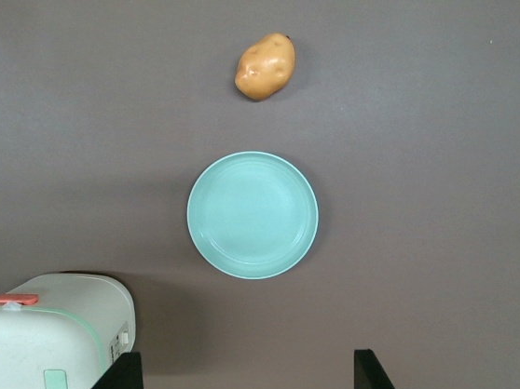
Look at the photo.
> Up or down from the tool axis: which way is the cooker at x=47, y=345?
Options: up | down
down
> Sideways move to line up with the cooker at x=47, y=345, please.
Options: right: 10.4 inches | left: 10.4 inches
left: 10.4 inches
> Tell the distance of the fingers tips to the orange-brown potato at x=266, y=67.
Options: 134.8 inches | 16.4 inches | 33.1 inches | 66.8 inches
16.4 inches
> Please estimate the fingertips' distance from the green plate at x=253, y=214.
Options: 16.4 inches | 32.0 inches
16.4 inches
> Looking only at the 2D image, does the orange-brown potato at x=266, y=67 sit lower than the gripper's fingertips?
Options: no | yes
no
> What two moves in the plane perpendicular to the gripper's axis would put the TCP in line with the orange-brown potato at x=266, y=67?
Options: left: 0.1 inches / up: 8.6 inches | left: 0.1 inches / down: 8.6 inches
left: 0.1 inches / up: 8.6 inches
